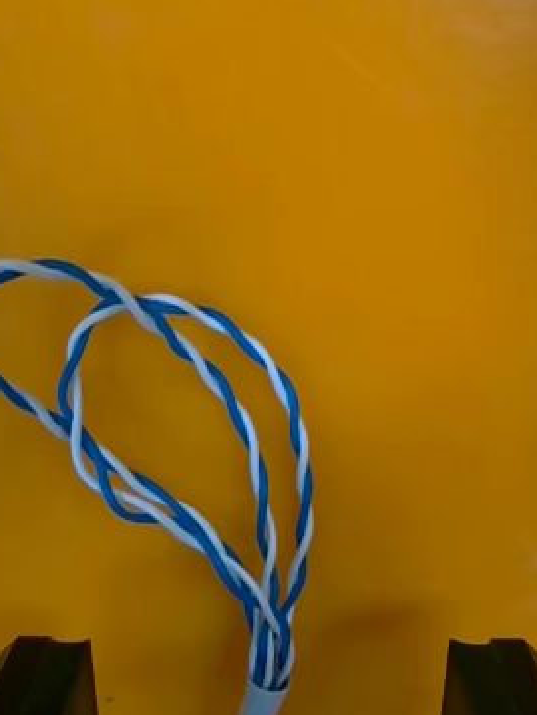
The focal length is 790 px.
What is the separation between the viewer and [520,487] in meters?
0.112

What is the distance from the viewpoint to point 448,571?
116 millimetres

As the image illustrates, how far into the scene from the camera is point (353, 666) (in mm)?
121

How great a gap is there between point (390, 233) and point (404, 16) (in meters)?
0.026

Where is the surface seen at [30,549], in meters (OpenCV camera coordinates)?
(-0.033, 0.026, 0.111)

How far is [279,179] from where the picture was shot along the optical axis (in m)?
0.096

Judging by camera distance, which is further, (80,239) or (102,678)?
(102,678)

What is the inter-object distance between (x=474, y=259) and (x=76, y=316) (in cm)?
5.1

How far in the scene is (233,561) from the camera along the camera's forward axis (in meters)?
0.112

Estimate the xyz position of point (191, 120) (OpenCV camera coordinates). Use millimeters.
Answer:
(-9, -29, 93)

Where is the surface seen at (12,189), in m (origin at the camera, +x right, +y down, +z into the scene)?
(-0.031, -0.021, 0.095)

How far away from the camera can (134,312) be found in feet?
0.313

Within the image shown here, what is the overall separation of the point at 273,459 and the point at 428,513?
2.4 cm

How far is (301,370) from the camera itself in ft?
0.342

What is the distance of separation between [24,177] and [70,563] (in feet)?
0.176

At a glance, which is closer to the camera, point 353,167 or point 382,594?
point 353,167

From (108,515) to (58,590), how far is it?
1.4 cm

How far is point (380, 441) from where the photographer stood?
10.8 centimetres

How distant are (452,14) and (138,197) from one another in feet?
0.144

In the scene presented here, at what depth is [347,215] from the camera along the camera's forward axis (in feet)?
0.320
